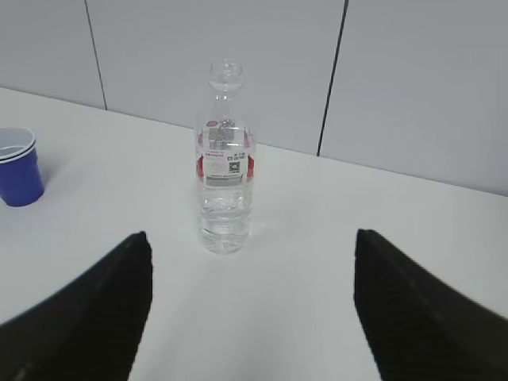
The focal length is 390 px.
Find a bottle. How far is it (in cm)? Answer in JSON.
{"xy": [225, 178], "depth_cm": 38.7}
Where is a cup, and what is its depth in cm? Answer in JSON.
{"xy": [17, 167], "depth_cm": 48.4}
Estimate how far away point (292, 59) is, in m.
0.56
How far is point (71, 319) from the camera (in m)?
0.07
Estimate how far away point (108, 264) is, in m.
0.10
